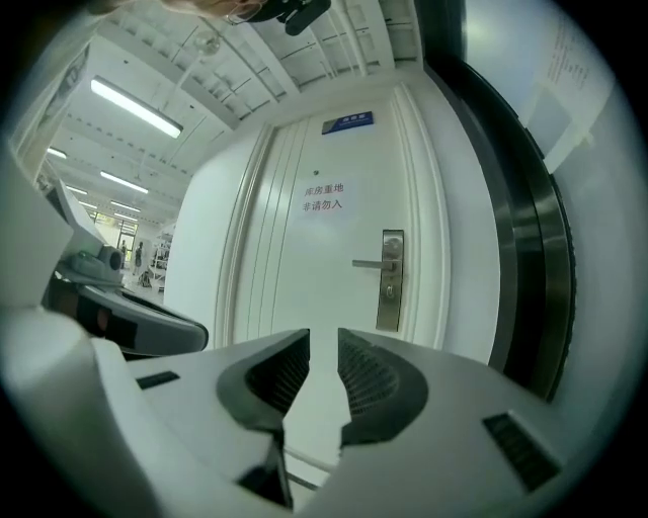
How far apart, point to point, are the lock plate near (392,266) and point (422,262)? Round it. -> 10cm
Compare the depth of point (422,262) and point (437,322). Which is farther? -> point (422,262)
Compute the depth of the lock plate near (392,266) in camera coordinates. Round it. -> 43cm
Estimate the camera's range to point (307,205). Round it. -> 67cm
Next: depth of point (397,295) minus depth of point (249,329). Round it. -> -23cm
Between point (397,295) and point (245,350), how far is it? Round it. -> 48cm
